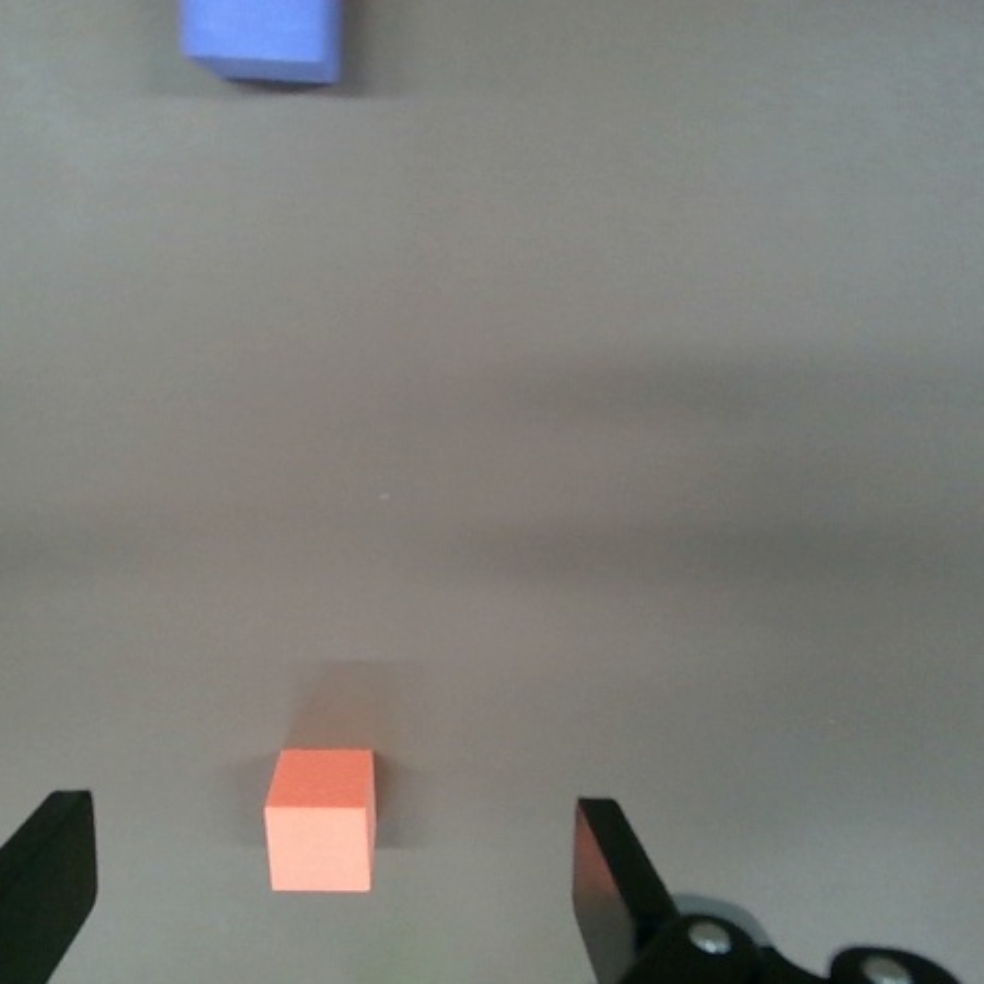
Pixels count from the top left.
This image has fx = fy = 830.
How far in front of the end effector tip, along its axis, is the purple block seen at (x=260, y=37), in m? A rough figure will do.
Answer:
about 0.22 m
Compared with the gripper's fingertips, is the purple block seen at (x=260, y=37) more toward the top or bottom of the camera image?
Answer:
top
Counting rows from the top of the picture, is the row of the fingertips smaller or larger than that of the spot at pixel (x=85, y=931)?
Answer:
smaller
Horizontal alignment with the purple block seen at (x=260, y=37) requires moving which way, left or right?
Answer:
left
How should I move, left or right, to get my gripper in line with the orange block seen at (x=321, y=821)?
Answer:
left
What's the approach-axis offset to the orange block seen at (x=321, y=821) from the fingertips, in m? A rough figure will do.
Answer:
about 0.31 m
